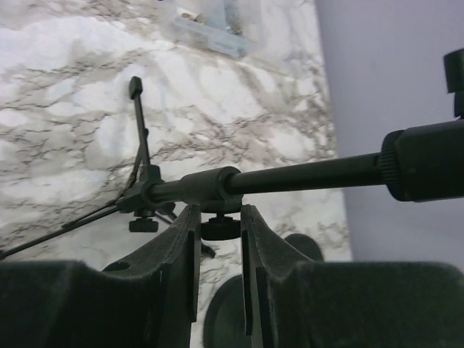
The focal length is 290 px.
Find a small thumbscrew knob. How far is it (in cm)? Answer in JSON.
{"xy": [220, 228], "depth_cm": 13.9}
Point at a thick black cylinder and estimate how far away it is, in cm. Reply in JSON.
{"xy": [428, 161], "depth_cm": 7.8}
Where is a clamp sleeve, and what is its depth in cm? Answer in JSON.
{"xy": [209, 186], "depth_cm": 14.2}
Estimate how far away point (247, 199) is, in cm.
36.4
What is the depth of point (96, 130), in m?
0.253
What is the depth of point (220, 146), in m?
0.345
